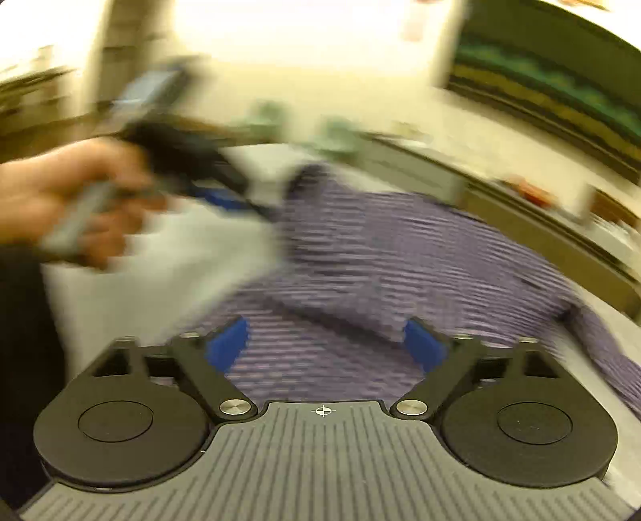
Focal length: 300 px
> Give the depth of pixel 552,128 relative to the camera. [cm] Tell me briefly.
The estimated depth of pixel 552,128 from the camera is 117.1 cm.
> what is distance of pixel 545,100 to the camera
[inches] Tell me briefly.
The camera is separated from pixel 545,100 by 44.4 in.
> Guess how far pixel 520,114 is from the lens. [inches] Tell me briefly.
The distance between the lens and pixel 520,114 is 49.6 in.
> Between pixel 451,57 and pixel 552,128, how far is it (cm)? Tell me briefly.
The direct distance between pixel 552,128 and pixel 451,57 works out to 71.7 cm.
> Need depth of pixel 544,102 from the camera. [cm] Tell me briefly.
The camera sees pixel 544,102 at a depth of 113.9 cm.
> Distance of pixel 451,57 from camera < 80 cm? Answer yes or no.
No
